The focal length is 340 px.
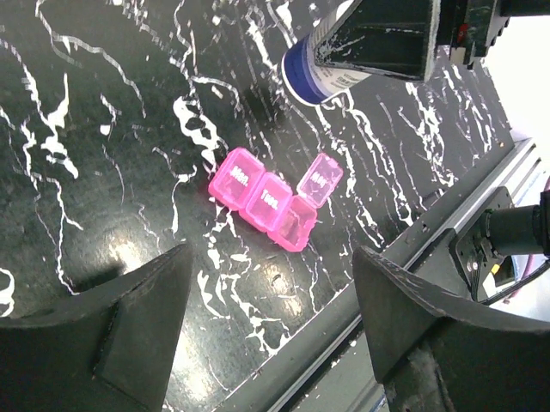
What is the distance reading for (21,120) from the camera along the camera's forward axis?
0.188 meters

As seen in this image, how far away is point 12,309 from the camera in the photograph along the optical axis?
0.565 ft

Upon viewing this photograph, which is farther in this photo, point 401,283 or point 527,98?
point 527,98

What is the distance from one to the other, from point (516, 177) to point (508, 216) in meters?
0.192

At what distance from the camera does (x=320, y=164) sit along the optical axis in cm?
27.0

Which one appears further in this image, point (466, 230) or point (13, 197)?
point (466, 230)

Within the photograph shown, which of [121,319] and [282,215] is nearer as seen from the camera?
[121,319]

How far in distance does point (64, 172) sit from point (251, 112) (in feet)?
0.476

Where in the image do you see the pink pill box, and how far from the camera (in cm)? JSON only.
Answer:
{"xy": [266, 202], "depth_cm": 24.5}

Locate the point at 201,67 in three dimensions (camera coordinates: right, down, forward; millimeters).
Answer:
(-58, -110, 259)

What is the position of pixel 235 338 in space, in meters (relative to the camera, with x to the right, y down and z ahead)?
(-0.029, 0.092, 0.237)

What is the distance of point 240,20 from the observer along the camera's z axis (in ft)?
0.946

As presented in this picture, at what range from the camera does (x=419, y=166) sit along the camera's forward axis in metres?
0.406

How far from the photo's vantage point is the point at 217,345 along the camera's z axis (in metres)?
0.230

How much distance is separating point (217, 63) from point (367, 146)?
0.176m

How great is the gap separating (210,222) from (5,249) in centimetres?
11.7

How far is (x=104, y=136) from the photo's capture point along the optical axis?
21.1cm

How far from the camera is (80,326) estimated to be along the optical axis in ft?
0.209
